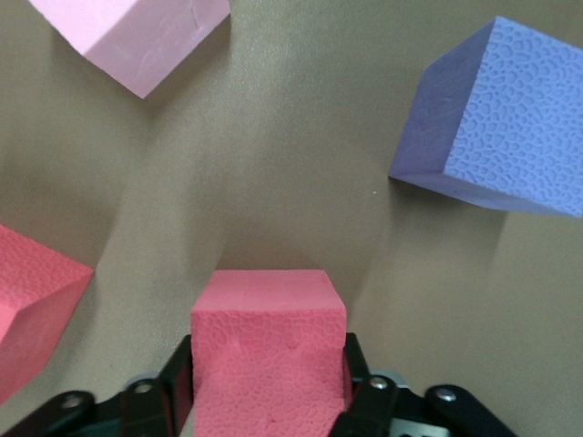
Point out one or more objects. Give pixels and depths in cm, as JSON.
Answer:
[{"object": "red block", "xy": [268, 351], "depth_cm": 13.2}]

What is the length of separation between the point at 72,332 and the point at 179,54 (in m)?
0.154

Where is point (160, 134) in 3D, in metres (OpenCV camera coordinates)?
(-0.067, -0.044, 0.178)

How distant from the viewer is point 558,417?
0.215m

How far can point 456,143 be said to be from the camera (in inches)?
5.16

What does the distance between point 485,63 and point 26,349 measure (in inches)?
8.62

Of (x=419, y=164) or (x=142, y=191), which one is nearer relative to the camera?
(x=419, y=164)

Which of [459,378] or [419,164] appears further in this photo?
[459,378]

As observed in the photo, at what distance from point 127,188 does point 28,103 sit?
0.204 feet

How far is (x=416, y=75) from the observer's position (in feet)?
0.609

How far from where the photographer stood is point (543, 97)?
0.131 meters

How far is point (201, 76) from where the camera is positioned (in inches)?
6.96

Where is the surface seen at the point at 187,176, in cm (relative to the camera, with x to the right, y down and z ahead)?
(-5.5, -2.3, 18.2)

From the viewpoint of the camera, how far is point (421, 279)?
0.647 feet

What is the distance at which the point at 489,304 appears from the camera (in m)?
0.203

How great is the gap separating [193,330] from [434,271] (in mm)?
135

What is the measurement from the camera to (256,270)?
0.623 feet

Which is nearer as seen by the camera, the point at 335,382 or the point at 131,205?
the point at 335,382
